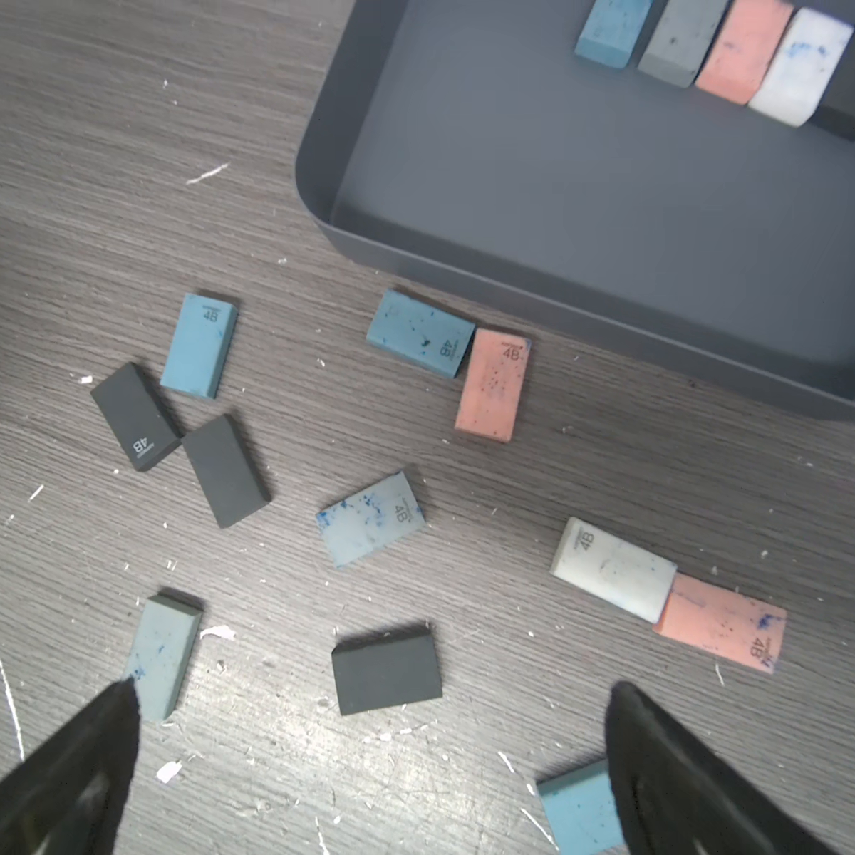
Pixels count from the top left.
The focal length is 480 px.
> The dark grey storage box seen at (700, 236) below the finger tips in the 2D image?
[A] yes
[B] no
B
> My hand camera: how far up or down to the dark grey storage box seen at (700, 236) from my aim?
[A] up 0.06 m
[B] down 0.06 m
A
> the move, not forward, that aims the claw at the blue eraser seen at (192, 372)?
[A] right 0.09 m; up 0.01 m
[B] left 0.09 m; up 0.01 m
B
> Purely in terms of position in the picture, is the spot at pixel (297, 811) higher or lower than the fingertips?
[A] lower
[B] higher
A
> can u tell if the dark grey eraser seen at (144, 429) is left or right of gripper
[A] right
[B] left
B
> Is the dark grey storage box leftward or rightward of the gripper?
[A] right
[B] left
A
